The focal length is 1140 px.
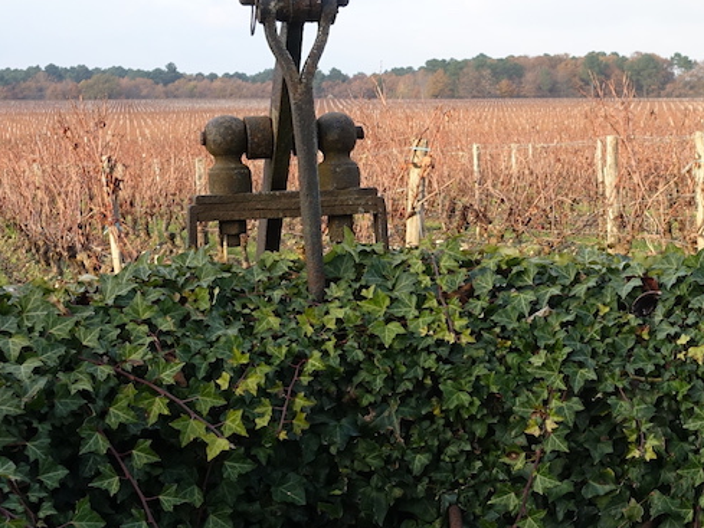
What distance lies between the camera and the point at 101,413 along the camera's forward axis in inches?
108

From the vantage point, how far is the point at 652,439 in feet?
8.97

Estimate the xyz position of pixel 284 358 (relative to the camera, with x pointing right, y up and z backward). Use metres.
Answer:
(-0.16, -0.24, -2.90)

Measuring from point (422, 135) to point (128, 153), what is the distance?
37.4ft

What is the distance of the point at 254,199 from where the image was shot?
3.40m

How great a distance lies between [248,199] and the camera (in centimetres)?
340

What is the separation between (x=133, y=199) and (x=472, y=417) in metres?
16.6

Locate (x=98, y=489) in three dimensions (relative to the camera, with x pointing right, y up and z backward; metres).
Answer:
(-0.58, -0.53, -2.75)

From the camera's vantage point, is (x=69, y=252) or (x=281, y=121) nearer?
(x=281, y=121)

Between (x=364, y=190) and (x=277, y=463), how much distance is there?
0.96 m

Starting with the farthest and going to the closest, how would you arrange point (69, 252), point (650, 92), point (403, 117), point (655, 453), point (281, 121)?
1. point (650, 92)
2. point (403, 117)
3. point (69, 252)
4. point (281, 121)
5. point (655, 453)

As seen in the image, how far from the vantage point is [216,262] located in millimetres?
3123

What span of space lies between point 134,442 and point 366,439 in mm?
583

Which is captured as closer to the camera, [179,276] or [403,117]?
[179,276]

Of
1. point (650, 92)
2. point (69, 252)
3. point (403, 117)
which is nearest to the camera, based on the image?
point (69, 252)

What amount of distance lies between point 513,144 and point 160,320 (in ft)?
62.4

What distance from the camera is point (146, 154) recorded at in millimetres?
23261

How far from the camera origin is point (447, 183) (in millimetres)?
17871

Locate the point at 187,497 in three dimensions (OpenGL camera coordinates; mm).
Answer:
(-381, -551, -2736)

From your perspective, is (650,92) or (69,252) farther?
(650,92)

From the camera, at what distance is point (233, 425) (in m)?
2.77

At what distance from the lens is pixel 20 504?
2.46 m

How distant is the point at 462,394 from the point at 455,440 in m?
0.14
